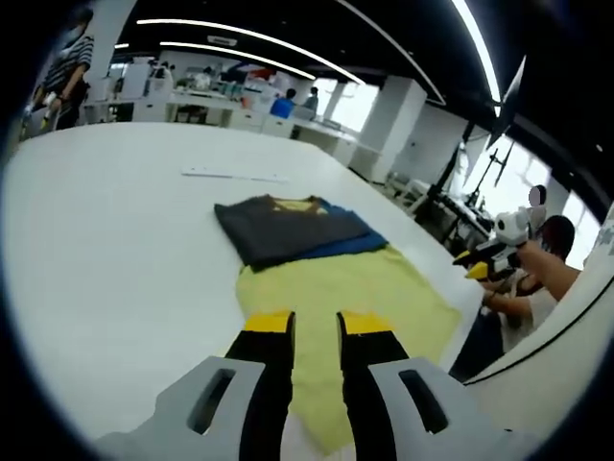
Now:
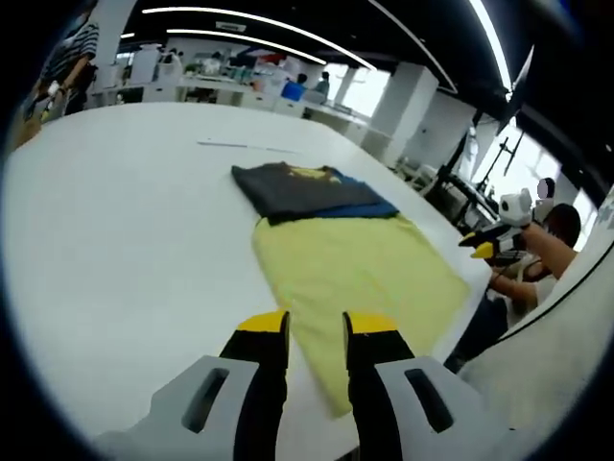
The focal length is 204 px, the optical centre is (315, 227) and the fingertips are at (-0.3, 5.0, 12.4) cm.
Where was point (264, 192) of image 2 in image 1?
[247, 234]
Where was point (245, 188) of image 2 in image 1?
[228, 230]
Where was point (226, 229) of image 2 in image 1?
[210, 277]
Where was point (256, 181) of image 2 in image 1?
[240, 221]
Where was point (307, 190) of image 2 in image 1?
[292, 228]
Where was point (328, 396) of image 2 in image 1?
[313, 438]
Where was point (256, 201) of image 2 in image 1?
[239, 245]
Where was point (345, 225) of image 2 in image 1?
[332, 263]
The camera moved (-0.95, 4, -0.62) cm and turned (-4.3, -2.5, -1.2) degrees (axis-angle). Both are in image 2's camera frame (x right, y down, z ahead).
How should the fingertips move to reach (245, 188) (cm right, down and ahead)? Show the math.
Match in image 1: (228, 230)
Lens distortion: too large to triangulate
Depth by eye ≈ 30.4 cm
Right of the camera ≈ -11.1 cm
Down from the camera ≈ -6.1 cm
Offset = (right, down, depth) - fingertips = (-11.1, -6.1, 30.4) - (-0.3, 5.0, 12.4) = (-10.8, -11.1, 18.0) cm
Between the fingers? no
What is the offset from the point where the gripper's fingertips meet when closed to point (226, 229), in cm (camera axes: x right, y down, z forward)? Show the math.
Match in image 1: (210, 277)
Lens distortion: too large to triangulate
Depth by eye ≈ 23.7 cm
Right of the camera ≈ -11.0 cm
Down from the camera ≈ 0.2 cm
Offset = (right, down, depth) - fingertips = (-11.0, 0.2, 23.7) - (-0.3, 5.0, 12.4) = (-10.7, -4.8, 11.3) cm
Between the fingers? no
